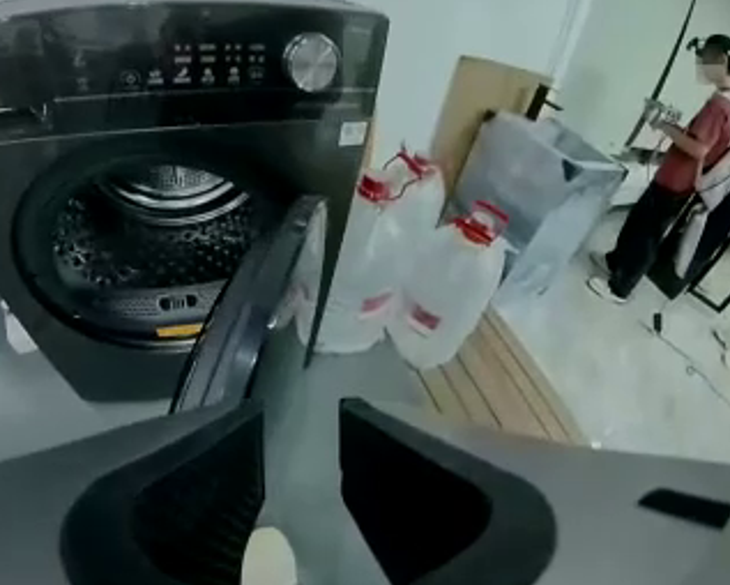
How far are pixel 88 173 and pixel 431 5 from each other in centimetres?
122.4

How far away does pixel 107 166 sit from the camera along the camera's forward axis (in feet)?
1.027

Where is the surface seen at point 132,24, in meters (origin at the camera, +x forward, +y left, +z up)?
(0.218, 0.211, 0.248)

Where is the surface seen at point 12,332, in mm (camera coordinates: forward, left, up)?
(646, 913, -146)

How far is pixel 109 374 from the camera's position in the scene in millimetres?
612

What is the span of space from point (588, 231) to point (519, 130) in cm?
64.5

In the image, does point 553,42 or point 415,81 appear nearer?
point 415,81

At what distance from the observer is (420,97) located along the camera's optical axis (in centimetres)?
123.4

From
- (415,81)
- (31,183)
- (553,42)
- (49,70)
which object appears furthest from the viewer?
(553,42)

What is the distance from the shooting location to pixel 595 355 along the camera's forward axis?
64.83 inches

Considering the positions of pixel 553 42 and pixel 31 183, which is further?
pixel 553 42

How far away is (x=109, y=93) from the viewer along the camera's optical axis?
0.253 m

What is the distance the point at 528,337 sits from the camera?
1.591m

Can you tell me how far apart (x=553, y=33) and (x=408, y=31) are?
2.701ft

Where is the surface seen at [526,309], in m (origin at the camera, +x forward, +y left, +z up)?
(1.717, -0.805, -0.098)

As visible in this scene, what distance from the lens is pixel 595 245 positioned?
2.352 metres

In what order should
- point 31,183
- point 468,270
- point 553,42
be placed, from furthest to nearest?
point 553,42, point 468,270, point 31,183

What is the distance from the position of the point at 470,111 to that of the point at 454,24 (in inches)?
15.80

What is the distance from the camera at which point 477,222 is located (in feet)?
2.798

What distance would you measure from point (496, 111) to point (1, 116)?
169.8 centimetres

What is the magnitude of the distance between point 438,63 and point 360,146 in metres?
1.009

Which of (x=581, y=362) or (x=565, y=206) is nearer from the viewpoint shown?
(x=565, y=206)

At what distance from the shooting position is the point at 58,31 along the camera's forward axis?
0.616 ft
